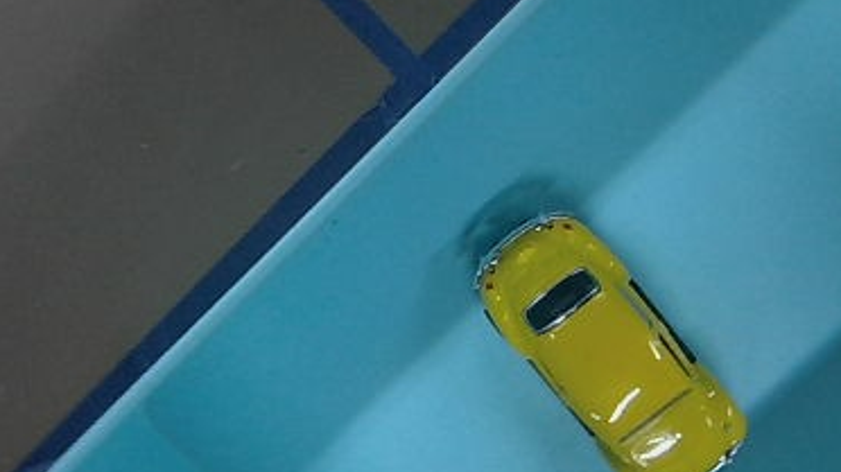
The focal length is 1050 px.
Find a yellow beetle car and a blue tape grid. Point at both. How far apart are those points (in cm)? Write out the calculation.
Yellow beetle car: pixel (557, 292), depth ≈ 32.9 cm
Blue tape grid: pixel (417, 71), depth ≈ 35.5 cm
Gap across the image ≈ 8.6 cm
Depth gap = 35.5 - 32.9 = 2.6 cm
Straight-line distance = √(gap across the image² + depth gap²) = √(8.6² + 2.6²) = 9.0 cm
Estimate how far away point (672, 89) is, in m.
0.35
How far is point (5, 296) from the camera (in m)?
0.38
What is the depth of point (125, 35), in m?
0.36
